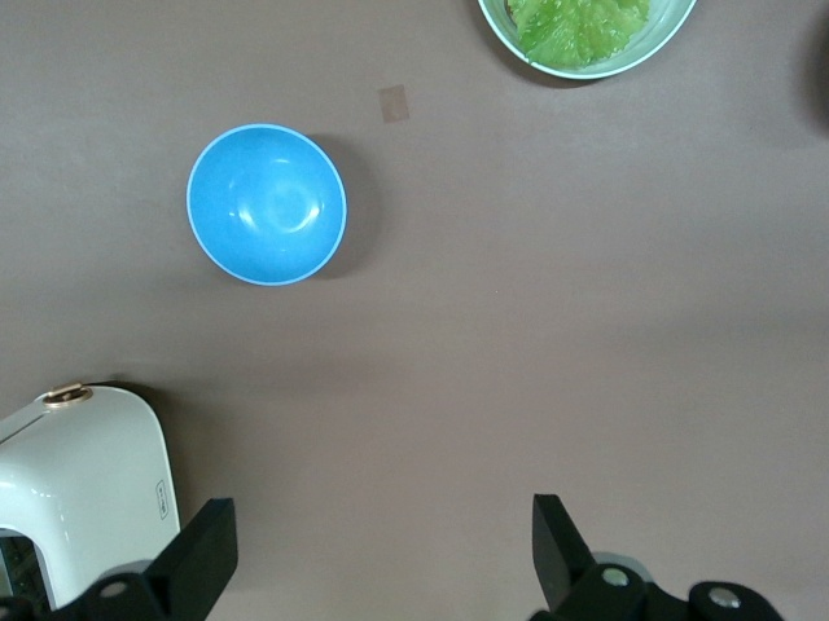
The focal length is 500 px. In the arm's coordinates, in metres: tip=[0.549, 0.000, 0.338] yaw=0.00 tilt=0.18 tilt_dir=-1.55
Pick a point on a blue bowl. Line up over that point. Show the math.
Blue bowl: at (266, 193)
Where the gripper would land: (406, 284)
Error right in the picture ≈ -0.129 m
Error up in the picture ≈ 0.092 m
Picture right, in the arm's axes = (cos(yaw), sin(yaw)) = (cos(0.00), sin(0.00)) = (1.000, 0.000)
Picture up, in the arm's axes = (-sin(yaw), cos(yaw)) = (0.000, 1.000)
Move = error right · picture right + error up · picture up = -0.129 · (1.000, 0.000) + 0.092 · (0.000, 1.000) = (-0.129, 0.092) m
New position = tip + move = (0.549, 0.000) + (-0.129, 0.092) = (0.420, 0.092) m
Distance to move = √((-0.129)² + 0.092²) = 0.158 m
Lined up to begin with (within 0.02 m)? 0.158 ≥ 0.02, so no
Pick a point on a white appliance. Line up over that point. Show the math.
White appliance: at (87, 492)
Where the gripper would land: (406, 284)
Error right in the picture ≈ -0.265 m
Error up in the picture ≈ -0.141 m
Picture right, in the arm's axes = (cos(yaw), sin(yaw)) = (cos(0.00), sin(0.00)) = (1.000, 0.000)
Picture up, in the arm's axes = (-sin(yaw), cos(yaw)) = (0.000, 1.000)
Move = error right · picture right + error up · picture up = -0.265 · (1.000, 0.000) + (-0.141) · (0.000, 1.000) = (-0.265, -0.141) m
New position = tip + move = (0.549, 0.000) + (-0.265, -0.141) = (0.284, -0.141) m
Distance to move = √((-0.265)² + (-0.141)²) = 0.300 m
Lined up to begin with (within 0.02 m)? 0.300 ≥ 0.02, so no
